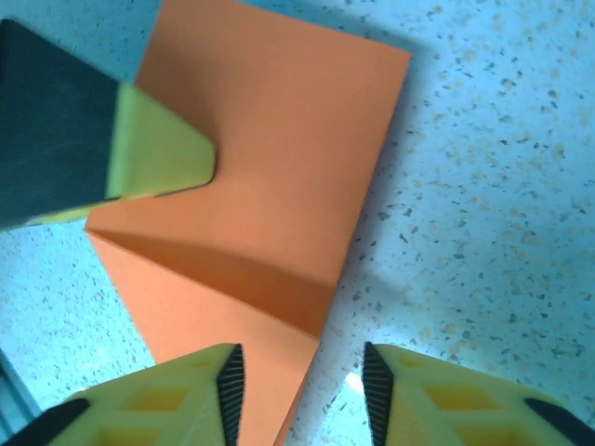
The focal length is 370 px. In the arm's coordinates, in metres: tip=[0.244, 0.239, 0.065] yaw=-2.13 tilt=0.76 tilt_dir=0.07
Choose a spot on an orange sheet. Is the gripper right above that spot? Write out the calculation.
Orange sheet: pixel (230, 260)
Spot straight below the gripper: (376, 330)
Gap right in the picture ≈ -0.040 m
Gap up in the picture ≈ 0.028 m
Picture right, in the arm's axes = (cos(yaw), sin(yaw)) = (cos(-2.13), sin(-2.13)) = (-0.531, -0.848)
Picture up, in the arm's axes = (-sin(yaw), cos(yaw)) = (0.848, -0.531)
Move = gap right · picture right + gap up · picture up = -0.040 · (-0.531, -0.848) + 0.028 · (0.848, -0.531) = (0.045, 0.019) m
New position = tip + move = (0.244, 0.239) + (0.045, 0.019) = (0.289, 0.258) m
Distance to move = √(0.045² + 0.019²) = 0.049 m
Lined up (within 0.02 m)? 0.049 ≥ 0.02, so no
